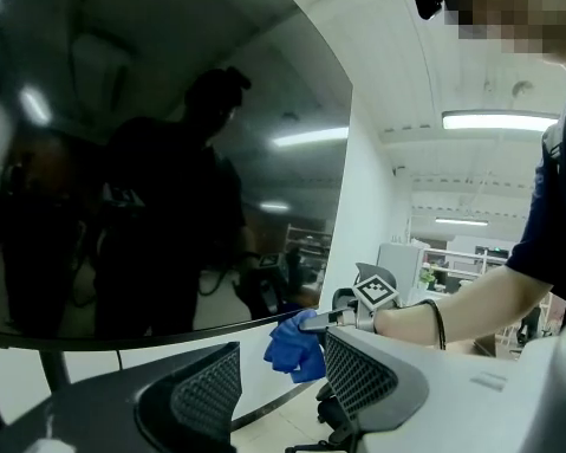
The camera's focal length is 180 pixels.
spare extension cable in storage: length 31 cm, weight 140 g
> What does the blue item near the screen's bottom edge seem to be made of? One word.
Fabric
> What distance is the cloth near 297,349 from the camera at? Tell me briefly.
Depth: 1 foot.
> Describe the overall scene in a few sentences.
A large, dark, glossy screen fills the left side and reflects a person and some ceiling lights. On the right, a person's arm reaches in with a gripper-like device that has a black and white marker, next to a blue cloth at the screen's lower edge. Behind them is a bright room with white walls, strip lights and shelving.
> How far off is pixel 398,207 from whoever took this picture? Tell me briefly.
It's about 9 feet away.
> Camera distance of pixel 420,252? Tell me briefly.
About 6 feet.
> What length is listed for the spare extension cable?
31 cm
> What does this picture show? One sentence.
A wrist or gripper camera view of someone using a handheld gripper to hold a blue cloth at the bottom edge of a big dark screen.
